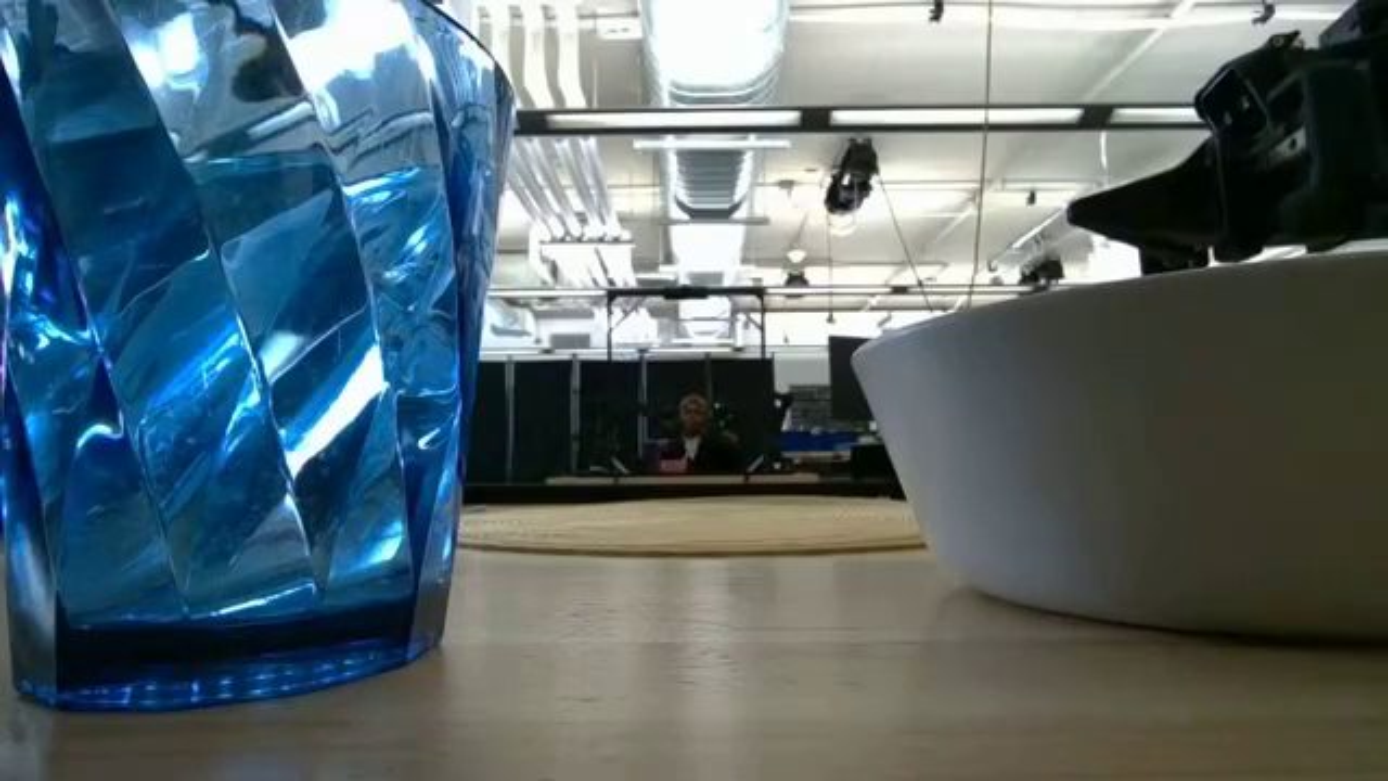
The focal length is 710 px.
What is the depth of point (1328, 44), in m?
0.37
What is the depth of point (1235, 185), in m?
0.37
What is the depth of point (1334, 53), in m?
0.37
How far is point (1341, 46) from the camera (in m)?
0.37
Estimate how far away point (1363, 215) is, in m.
0.38
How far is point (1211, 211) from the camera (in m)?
0.39
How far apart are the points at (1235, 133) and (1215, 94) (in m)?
0.03
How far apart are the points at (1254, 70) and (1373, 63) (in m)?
0.07
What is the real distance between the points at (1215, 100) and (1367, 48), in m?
0.07
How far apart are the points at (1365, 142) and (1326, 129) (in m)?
0.02
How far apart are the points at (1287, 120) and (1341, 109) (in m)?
0.07
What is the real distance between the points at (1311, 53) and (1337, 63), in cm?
6.4
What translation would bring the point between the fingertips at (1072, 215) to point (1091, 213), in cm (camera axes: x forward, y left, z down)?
-0.9, -0.7, 0.1
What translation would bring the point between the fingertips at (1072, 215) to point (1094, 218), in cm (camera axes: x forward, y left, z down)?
-1.0, -0.7, 0.4
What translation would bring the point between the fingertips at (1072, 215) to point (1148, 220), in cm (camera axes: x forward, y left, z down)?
-2.2, -3.1, 0.8
